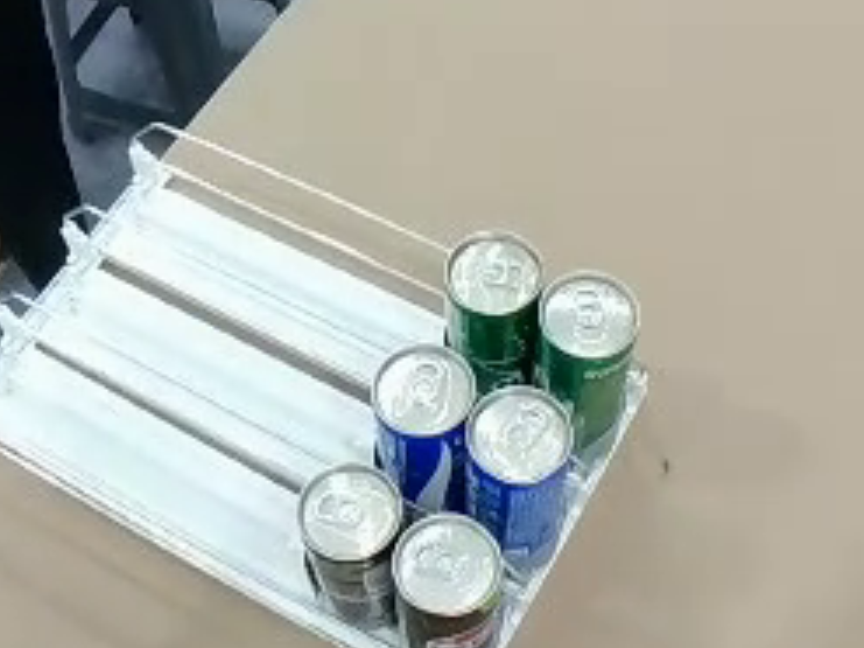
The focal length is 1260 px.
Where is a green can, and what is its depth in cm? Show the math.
Location: (592, 316)
Opposite edges: (541, 360), (632, 364)
Size in pixels = √((632 − 541)² + (364 − 360)²) = 91 px
True size ≈ 4.7 cm
Distance from the camera = focal length × true size / size in pixels = 1260 × 4.7 / 91 = 65.1 cm
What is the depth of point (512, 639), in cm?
69.4
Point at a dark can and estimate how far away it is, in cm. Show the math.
Location: (445, 555)
Opposite edges: (400, 597), (501, 597)
Size in pixels = 501 − 400 = 101 px
True size ≈ 4.8 cm
Distance from the camera = focal length × true size / size in pixels = 1260 × 4.8 / 101 = 59.9 cm
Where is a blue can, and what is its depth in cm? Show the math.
Location: (522, 429)
Opposite edges: (470, 478), (564, 478)
Size in pixels = 564 − 470 = 94 px
True size ≈ 4.5 cm
Distance from the camera = focal length × true size / size in pixels = 1260 × 4.5 / 94 = 60.3 cm
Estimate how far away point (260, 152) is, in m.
0.873
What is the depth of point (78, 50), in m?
1.988
